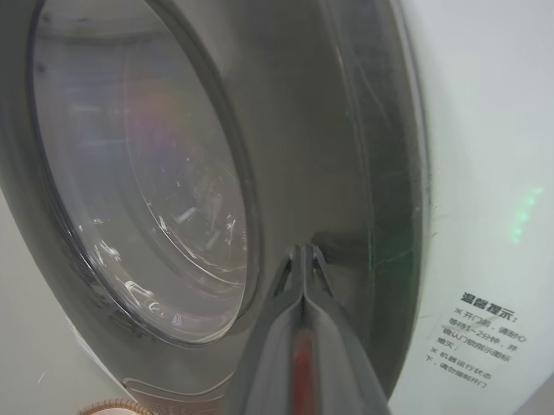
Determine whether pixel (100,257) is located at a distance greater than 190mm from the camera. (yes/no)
Yes.

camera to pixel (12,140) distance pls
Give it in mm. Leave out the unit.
268

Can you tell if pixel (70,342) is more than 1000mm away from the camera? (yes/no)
No.

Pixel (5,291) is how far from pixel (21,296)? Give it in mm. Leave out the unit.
46

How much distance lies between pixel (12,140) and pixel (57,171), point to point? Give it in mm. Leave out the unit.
44

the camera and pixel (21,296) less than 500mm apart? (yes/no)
No.

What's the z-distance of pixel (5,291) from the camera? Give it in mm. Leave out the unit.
691

